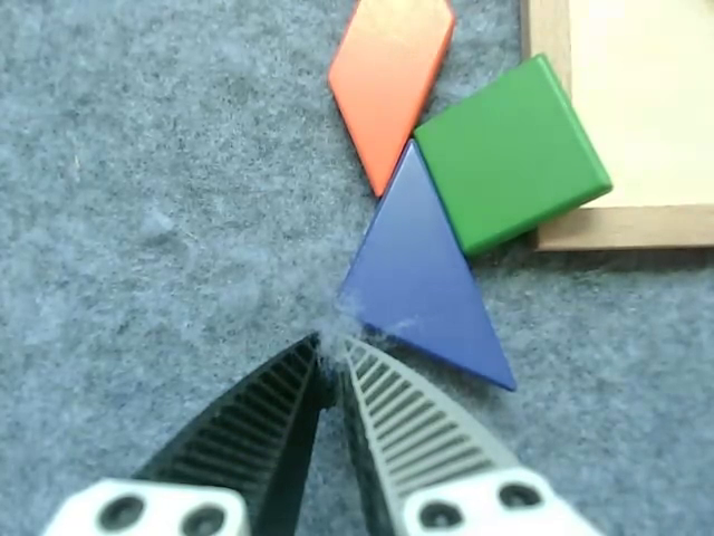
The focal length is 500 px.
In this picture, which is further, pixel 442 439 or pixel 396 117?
pixel 396 117

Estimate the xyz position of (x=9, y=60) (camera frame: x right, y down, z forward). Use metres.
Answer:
(-0.100, -0.060, 0.145)

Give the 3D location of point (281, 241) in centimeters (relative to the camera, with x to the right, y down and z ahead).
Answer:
(-2.0, -0.7, 13.5)

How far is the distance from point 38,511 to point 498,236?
0.461 ft

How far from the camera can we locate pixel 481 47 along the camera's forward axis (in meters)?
0.133

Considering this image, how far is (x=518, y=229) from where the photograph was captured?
0.115m

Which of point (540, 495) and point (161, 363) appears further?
point (161, 363)

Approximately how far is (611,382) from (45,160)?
16.3cm

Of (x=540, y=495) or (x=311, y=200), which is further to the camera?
(x=311, y=200)

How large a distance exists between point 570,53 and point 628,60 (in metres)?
0.016

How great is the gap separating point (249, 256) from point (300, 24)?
64 mm

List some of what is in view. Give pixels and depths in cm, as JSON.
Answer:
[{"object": "green square", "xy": [507, 151], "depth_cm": 11.6}, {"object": "orange parallelogram", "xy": [389, 73], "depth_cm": 12.6}, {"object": "dark blue triangle", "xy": [423, 292], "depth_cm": 12.0}]

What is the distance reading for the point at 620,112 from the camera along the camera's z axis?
0.127 metres

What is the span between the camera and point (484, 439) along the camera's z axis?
0.087 m

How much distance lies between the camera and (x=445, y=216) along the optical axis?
0.122 meters

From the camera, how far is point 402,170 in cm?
12.4

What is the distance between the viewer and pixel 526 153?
114 mm

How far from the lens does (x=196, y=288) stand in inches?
5.35
